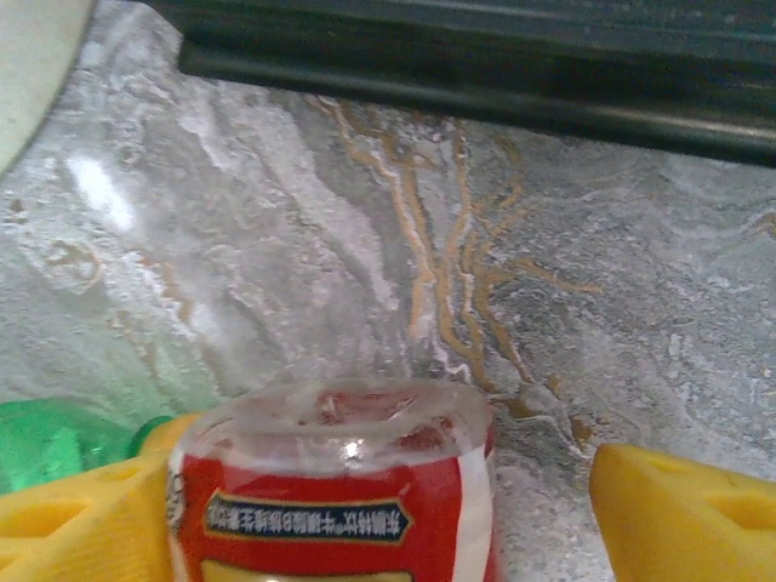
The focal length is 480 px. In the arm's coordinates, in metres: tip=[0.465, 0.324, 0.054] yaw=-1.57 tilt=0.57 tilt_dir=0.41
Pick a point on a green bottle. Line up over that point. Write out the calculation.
Green bottle: pixel (55, 439)
Where the gripper would land: (394, 470)
Error right in the image ~ -0.081 m
Error up in the image ~ 0.004 m
Image right, in the arm's axes = (cos(yaw), sin(yaw)) = (cos(-1.57), sin(-1.57)) = (0.001, -1.000)
Image up, in the arm's axes = (-sin(yaw), cos(yaw)) = (1.000, 0.001)
Move = error right * image right + error up * image up = -0.081 * (0.001, -1.000) + 0.004 * (1.000, 0.001) = (0.004, 0.081) m
Goal = tip + move = (0.465, 0.324) + (0.004, 0.081) = (0.469, 0.405) m
Distance to move = sqrt(0.004**2 + 0.081**2) = 0.081 m
Lined up before moving (within 0.02 m)? 0.081 >= 0.02, so no
